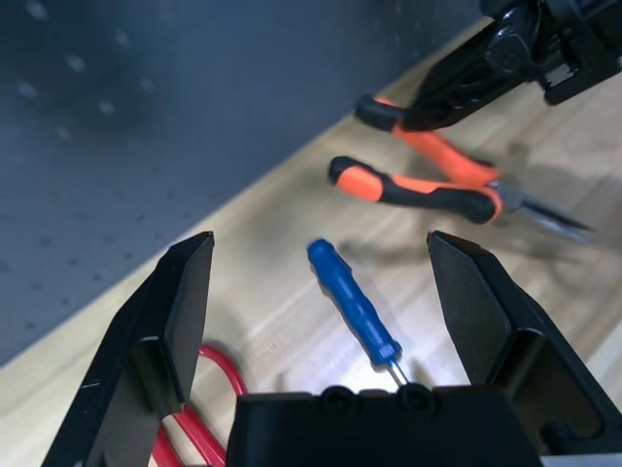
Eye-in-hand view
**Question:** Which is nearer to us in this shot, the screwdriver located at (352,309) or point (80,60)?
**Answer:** point (80,60)

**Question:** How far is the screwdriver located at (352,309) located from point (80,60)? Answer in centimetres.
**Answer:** 19.0

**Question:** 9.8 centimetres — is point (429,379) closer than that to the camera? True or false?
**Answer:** False

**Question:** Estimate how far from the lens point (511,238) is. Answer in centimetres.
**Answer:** 25.3

